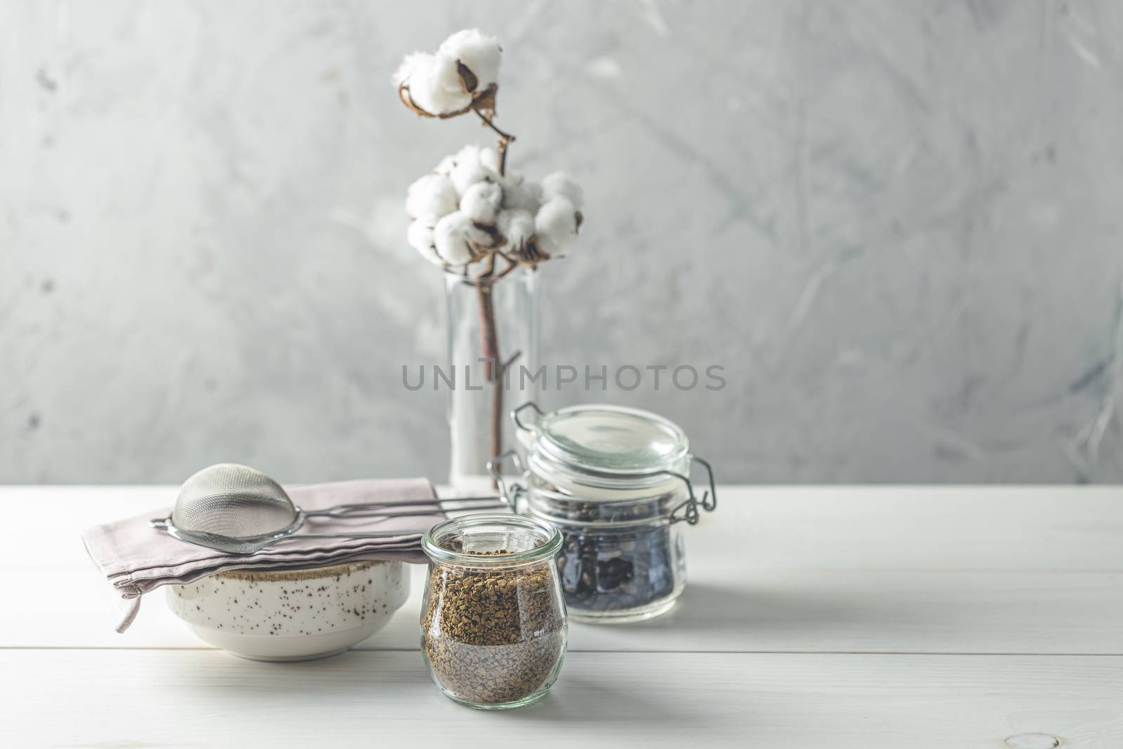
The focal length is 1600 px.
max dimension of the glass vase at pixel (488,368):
135 mm
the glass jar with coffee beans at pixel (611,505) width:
86 mm
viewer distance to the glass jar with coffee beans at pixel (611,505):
822 mm
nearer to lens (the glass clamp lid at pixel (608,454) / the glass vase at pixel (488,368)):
The glass clamp lid
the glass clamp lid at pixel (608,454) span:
105 mm
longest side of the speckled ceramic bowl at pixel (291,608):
112 mm
